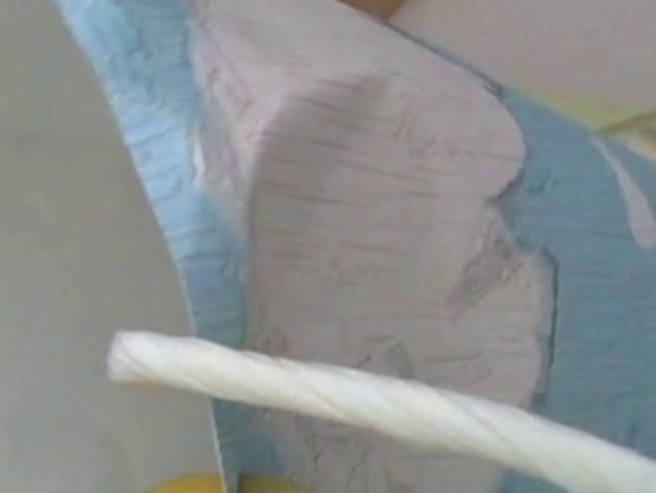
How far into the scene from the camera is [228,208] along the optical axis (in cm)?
9.0

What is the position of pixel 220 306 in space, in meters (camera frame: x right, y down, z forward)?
(-0.010, 0.005, 0.086)

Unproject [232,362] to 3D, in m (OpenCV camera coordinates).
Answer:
(-0.008, 0.010, 0.081)

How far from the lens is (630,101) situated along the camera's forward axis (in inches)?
20.23

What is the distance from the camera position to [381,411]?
0.256 feet

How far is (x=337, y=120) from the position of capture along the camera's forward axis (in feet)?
0.37

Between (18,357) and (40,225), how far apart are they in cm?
3.0

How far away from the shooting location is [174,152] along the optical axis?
89mm

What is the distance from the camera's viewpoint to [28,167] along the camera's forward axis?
0.20 metres

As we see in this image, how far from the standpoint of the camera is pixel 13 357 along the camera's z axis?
0.680 ft

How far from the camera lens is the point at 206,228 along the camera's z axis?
8.8 centimetres

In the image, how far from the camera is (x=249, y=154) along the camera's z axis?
96 millimetres

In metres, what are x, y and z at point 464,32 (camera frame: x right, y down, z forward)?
(0.078, -0.124, 0.559)
